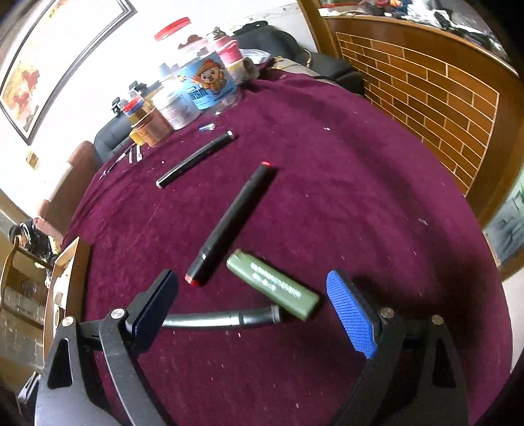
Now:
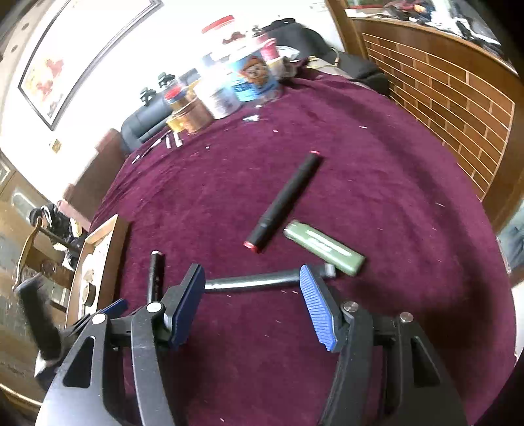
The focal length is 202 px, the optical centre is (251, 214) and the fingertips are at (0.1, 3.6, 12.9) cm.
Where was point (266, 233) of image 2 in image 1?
[205, 266]
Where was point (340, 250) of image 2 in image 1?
[289, 289]
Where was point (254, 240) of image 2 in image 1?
[194, 273]
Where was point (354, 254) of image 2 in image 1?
[306, 293]
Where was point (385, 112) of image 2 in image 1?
[351, 109]
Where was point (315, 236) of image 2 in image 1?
[260, 271]
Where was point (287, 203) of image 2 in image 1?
[229, 229]
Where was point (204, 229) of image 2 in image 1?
[152, 255]
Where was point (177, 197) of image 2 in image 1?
[132, 217]
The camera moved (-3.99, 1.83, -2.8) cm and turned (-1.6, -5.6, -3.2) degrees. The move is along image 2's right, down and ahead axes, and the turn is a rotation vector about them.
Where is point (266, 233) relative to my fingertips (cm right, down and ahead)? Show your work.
In image 1: (205, 266)
Lens distortion: small
With the camera's turn undone = (205, 266) rotated by (1.6, 5.6, 3.2) degrees = (223, 257)
Parallax in x = 223 - 266 = -43 px
Pixels from centre = 223 - 251 = -28 px
Depth = (focal length * move right - pixels from centre * move ahead) / parallax = (202 * (-3.99) - (-28) * (-2.8)) / (-43) = (-805.98 - 78.4) / (-43) = -884.38 / (-43) = 20.6 cm
Right of the camera = (x - centre x) * depth / focal length = (266 - 251) * 20.6 / 202 = 1.5 cm
Down from the camera = (y - centre y) * depth / focal length = (233 - 214) * 20.6 / 202 = 1.9 cm
Offset = (right, down, depth) - fingertips = (1.5, 1.9, 20.6) - (0.1, 3.6, 12.9) = (1.4, -1.7, 7.7) cm
Would closing now pinch that exact spot? no
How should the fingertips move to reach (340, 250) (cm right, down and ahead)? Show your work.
In image 1: (289, 289)
Lens distortion: too large to triangulate
Depth by eye: about 15.8 cm
Right of the camera: about 7.5 cm
Down from the camera: about 3.0 cm
Offset = (right, down, depth) - fingertips = (7.5, 3.0, 15.8) - (0.1, 3.6, 12.9) = (7.4, -0.6, 2.9) cm
Would closing now pinch that exact spot? no
